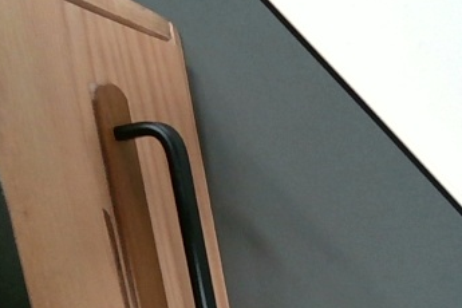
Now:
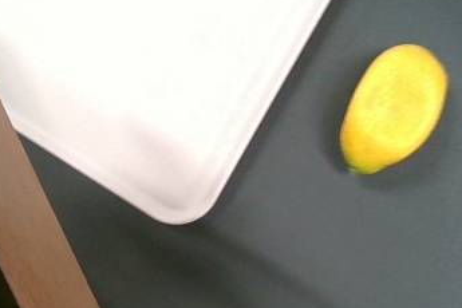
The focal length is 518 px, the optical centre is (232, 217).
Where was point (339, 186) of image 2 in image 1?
out of view
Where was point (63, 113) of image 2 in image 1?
[415, 82]
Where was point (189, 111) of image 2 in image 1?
out of view
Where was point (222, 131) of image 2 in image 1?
out of view
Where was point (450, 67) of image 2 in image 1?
out of view
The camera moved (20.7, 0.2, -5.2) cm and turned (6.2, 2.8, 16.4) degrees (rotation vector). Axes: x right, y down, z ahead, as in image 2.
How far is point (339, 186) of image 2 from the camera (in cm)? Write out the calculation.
Match in image 1: out of view, so can't triangulate
Estimated depth ≈ 36.6 cm
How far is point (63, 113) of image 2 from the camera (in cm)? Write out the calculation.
Match in image 1: (415, 82)
Lens distortion: small
With the camera's turn undone = (415, 82) rotated by (-6.2, -2.8, -16.4) degrees = (347, 101)
Parallax in x = 347 - 63 = 284 px
Pixels from centre = 347 - 232 = 115 px
Depth = (focal length × move right - pixels from centre × move ahead) / parallax = (518 × 20.7 - 115 × (-5.2)) / 284 = (10722.6 - (-598)) / 284 = 11320.6 / 284 = 39.9 cm
